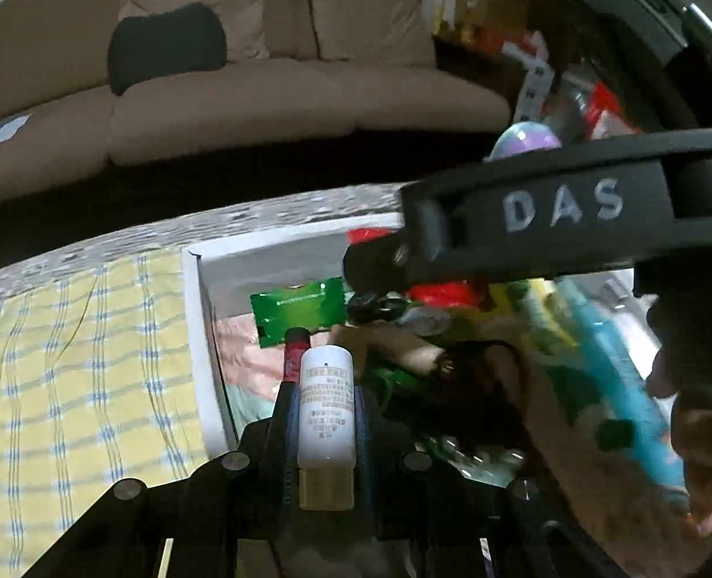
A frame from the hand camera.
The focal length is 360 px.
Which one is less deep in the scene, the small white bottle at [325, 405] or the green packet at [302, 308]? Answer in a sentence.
I'd say the small white bottle.
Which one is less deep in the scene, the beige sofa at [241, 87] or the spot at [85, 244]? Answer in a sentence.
I'd say the spot at [85, 244].
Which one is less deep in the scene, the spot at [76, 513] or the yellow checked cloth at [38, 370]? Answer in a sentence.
I'd say the spot at [76, 513].
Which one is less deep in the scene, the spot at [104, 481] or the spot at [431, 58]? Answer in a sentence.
I'd say the spot at [104, 481].
